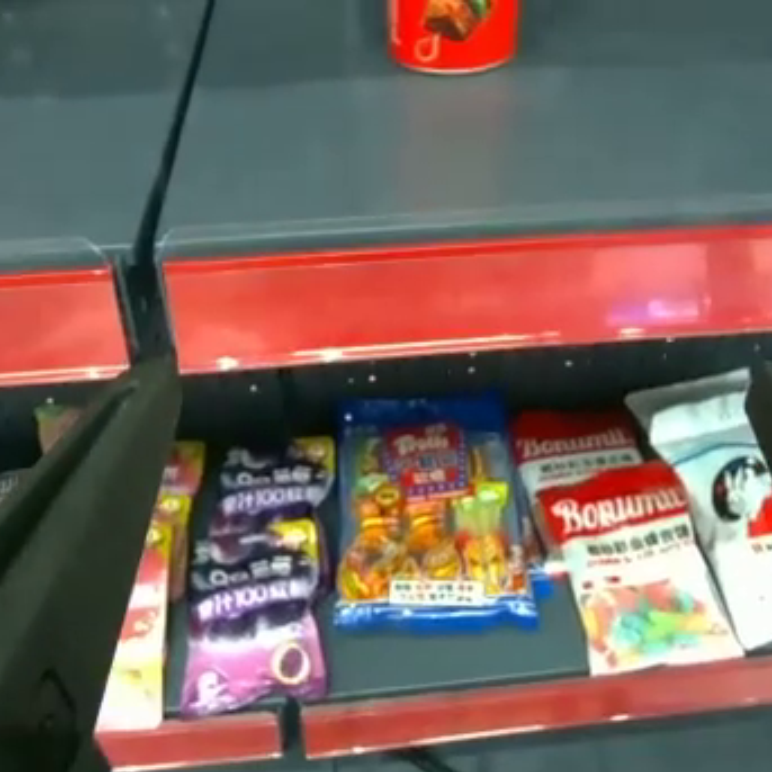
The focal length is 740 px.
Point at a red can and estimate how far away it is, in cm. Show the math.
Location: (451, 34)
Edges: (390, 37), (516, 37)
Size in pixels = 516 - 390 = 126 px
Physical size ≈ 6.1 cm
Depth = focal length * physical size / size in pixels = 740 * 6.1 / 126 = 35.8 cm
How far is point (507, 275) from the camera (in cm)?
26.2
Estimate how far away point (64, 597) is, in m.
0.079
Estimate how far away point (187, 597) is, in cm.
60.1
